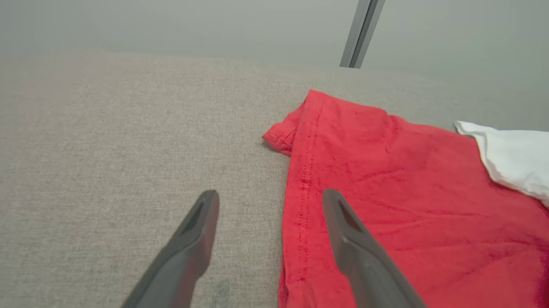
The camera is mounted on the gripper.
relative depth the spot at <258, 70> wrt the spot at <76, 139> (inches) = 6
relative depth the spot at <405, 33> wrt the spot at <289, 300> (inches) = 22
viewer distance to the spot at <372, 213> (inches) = 7
range to the spot at <520, 295> (inches) = 6
